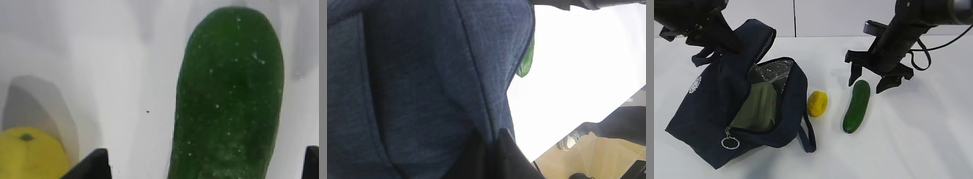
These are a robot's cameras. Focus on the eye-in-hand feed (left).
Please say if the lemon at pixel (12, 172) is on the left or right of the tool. left
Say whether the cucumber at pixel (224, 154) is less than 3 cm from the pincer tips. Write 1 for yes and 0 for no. 1
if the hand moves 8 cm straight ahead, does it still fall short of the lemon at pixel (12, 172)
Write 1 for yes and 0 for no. 0
